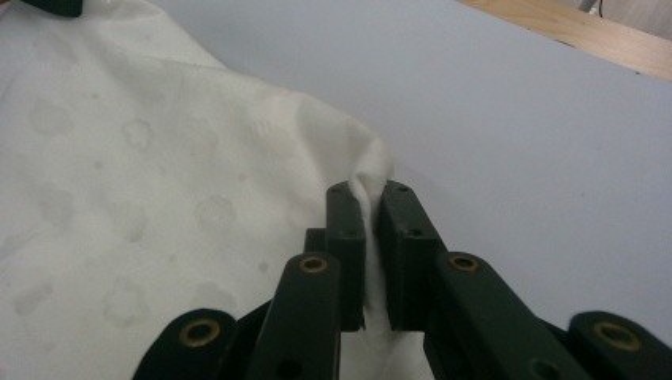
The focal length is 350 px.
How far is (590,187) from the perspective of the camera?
0.585ft

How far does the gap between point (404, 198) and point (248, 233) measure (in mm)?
57

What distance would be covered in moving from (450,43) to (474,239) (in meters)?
0.16

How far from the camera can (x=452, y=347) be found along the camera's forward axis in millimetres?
64

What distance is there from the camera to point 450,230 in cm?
16.4

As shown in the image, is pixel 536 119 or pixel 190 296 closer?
pixel 190 296

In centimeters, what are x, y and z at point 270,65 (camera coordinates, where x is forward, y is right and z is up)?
(23.2, -4.3, 8.5)

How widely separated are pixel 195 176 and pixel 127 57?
0.08 m

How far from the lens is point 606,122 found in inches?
8.06

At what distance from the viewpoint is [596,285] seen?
0.489 ft

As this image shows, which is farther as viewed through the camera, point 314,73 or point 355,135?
point 314,73

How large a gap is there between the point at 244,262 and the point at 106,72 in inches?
5.19

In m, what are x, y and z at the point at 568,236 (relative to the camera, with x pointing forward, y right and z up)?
(0.162, 0.111, -0.022)

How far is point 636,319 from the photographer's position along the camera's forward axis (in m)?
0.14

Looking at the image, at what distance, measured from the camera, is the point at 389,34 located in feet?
0.83

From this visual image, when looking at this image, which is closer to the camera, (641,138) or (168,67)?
(168,67)

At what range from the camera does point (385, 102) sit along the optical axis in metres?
0.21

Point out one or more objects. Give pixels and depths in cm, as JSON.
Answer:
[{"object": "cloth", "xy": [160, 159], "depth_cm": 14.8}]
